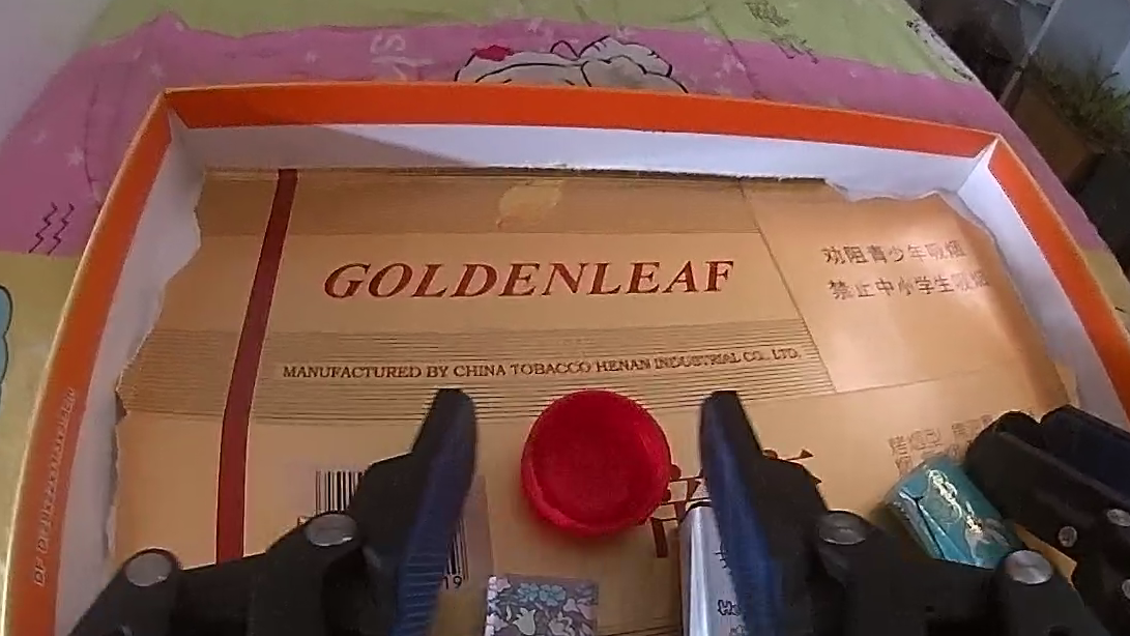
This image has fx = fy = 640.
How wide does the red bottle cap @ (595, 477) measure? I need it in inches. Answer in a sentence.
To grasp the red bottle cap @ (595, 477), the gripper must open about 1.3 in.
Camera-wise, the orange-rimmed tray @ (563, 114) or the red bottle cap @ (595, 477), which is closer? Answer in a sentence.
Out of the orange-rimmed tray @ (563, 114) and the red bottle cap @ (595, 477), closest to the camera is the red bottle cap.
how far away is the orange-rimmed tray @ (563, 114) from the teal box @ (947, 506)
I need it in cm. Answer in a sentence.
The estimated distance from the orange-rimmed tray @ (563, 114) to the teal box @ (947, 506) is 14.9 cm.
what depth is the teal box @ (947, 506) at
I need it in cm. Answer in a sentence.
From the lens, the teal box @ (947, 506) is about 12.6 cm away.
